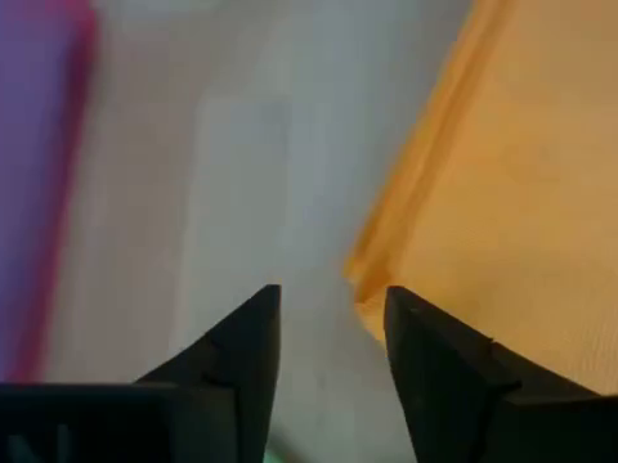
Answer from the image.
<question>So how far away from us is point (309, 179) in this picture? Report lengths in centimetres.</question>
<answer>It's about 19.6 cm away.</answer>
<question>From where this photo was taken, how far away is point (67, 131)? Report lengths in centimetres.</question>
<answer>About 21.5 cm from the camera.</answer>
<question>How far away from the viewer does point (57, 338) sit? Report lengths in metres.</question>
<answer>Roughly 0.203 m.</answer>
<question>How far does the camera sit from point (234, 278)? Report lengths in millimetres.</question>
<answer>It's about 194 mm away.</answer>
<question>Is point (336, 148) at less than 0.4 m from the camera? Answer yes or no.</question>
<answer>Yes.</answer>
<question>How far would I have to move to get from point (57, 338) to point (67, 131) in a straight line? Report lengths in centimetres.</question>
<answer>My estimate is 10.7 cm.</answer>
